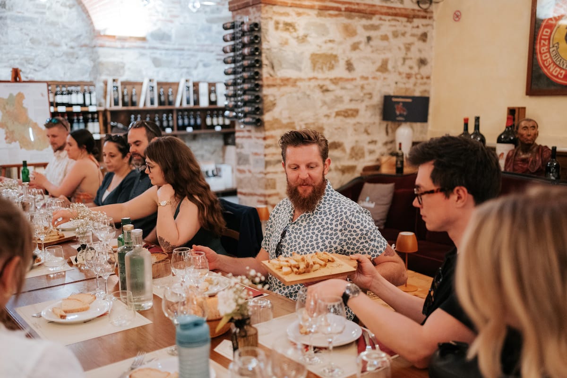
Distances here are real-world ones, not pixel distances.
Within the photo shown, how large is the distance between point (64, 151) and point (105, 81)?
8.91 ft

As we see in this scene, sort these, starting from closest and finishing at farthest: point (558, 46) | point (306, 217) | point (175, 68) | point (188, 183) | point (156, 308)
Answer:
1. point (156, 308)
2. point (306, 217)
3. point (188, 183)
4. point (558, 46)
5. point (175, 68)

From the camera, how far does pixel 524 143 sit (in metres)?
5.05

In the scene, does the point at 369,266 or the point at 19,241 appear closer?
the point at 19,241

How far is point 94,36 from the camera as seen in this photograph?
7902 mm

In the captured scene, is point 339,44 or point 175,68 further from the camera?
point 175,68

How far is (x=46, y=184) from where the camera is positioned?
200 inches

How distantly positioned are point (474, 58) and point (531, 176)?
6.61 ft

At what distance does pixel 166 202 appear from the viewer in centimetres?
294

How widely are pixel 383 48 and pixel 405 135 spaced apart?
1.07 meters

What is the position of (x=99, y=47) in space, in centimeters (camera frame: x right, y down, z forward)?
(-277, -213, 791)

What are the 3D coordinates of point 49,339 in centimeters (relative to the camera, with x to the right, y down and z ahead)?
(-78, 50, 175)

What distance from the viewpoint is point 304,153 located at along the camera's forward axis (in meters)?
2.56

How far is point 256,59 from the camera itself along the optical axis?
211 inches

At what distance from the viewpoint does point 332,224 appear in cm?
247

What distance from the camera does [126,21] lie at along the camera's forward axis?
8.14 meters

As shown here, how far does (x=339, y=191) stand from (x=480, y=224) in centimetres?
481

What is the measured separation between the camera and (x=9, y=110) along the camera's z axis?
6.36 metres

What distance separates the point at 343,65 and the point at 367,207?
5.46ft

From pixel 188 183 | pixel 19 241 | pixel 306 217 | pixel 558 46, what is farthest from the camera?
pixel 558 46

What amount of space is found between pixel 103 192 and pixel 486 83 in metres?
4.31

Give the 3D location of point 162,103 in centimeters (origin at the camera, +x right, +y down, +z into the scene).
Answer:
(-193, -136, 837)

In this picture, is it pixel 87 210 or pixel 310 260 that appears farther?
pixel 87 210
